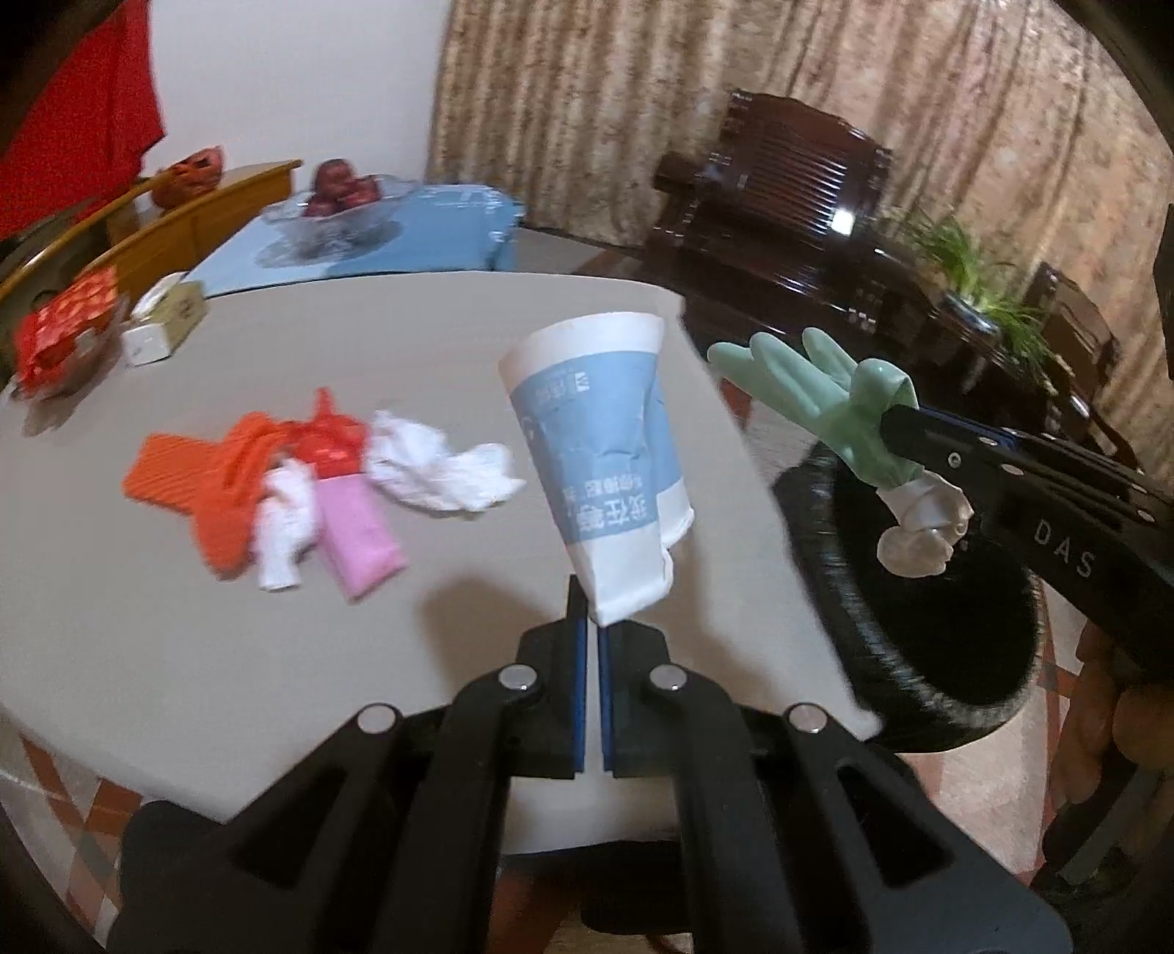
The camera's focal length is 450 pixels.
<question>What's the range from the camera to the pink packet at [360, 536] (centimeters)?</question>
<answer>24.5</answer>
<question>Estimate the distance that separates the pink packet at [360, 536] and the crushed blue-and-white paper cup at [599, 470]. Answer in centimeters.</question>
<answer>20.4</answer>
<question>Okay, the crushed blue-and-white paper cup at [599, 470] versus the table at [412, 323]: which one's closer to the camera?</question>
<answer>crushed blue-and-white paper cup</answer>
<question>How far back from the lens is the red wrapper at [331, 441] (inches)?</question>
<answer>11.0</answer>
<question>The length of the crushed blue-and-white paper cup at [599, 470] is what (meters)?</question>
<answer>0.069</answer>
